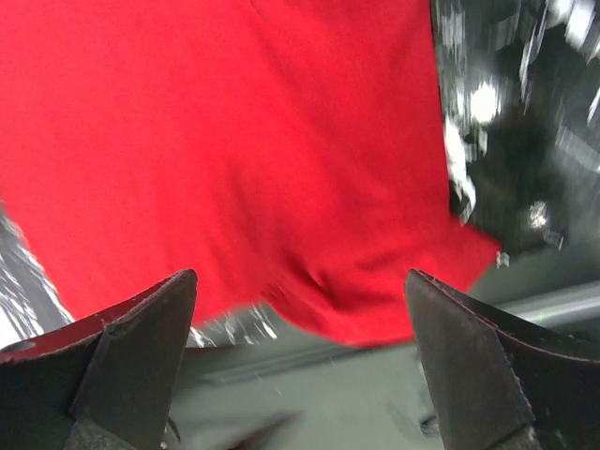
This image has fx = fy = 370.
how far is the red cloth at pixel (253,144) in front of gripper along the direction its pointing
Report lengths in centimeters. 18.8
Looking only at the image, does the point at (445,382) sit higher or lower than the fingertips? lower
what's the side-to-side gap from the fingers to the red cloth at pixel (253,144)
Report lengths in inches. left: 1.7
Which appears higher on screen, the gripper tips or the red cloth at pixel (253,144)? the red cloth at pixel (253,144)
